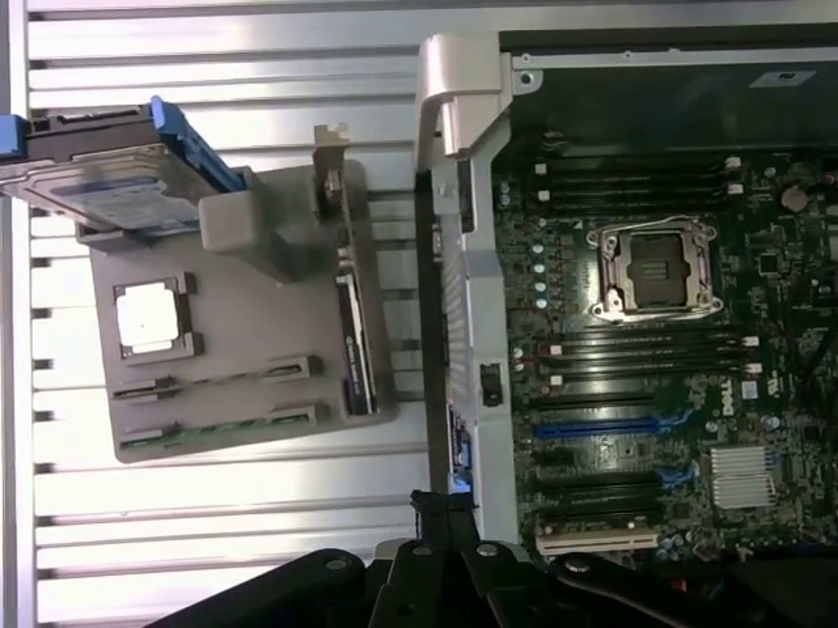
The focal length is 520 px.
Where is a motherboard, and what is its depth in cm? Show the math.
Pixel: (671, 280)
Endpoints: (665, 156), (665, 561)
Apparent size = 561 − 156 = 405 px
Physical size ≈ 30.6 cm
Distance = focal length × physical size ÷ apparent size = 520 × 30.6 ÷ 405 = 39.3 cm
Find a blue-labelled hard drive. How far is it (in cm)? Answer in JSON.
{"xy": [135, 169], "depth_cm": 27.1}
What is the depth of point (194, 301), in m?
0.395
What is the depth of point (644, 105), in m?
0.304
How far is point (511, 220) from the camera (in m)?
0.394
